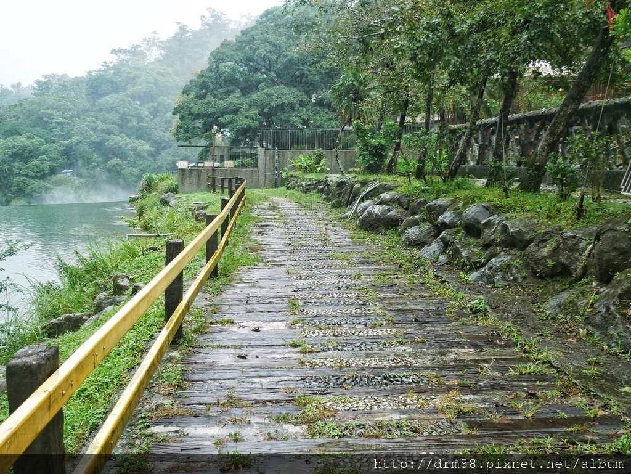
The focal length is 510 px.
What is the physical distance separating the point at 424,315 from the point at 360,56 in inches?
424

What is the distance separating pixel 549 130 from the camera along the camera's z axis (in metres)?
8.05

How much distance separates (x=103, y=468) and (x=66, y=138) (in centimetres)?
5483

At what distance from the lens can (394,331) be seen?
4.96 meters

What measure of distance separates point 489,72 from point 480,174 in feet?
14.3

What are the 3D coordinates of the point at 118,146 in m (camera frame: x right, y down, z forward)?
(-20.53, -9.42, 53.16)

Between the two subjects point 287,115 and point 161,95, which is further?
point 161,95

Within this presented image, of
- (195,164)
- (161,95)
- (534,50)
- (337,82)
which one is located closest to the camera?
(534,50)

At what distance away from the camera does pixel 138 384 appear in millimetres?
3086

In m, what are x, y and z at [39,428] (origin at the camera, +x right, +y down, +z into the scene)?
(-0.95, 0.65, 1.75)

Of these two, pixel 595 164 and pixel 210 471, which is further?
pixel 595 164

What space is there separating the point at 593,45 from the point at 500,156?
2.53 m

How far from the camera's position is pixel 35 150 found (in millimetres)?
44656

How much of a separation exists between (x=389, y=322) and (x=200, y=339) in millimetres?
1887

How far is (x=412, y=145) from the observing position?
11.5 meters

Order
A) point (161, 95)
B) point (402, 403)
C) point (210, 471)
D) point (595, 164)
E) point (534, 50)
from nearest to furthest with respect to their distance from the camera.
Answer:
point (210, 471) → point (402, 403) → point (595, 164) → point (534, 50) → point (161, 95)

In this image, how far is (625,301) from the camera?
4418 mm

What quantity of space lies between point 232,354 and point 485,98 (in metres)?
13.9

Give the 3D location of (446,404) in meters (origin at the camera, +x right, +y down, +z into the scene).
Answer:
(0.89, 1.13, 3.47)

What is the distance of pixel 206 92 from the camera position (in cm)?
3528

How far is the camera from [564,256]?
18.4 ft

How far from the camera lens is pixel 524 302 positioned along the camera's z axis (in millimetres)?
5617

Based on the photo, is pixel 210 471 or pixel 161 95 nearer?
pixel 210 471
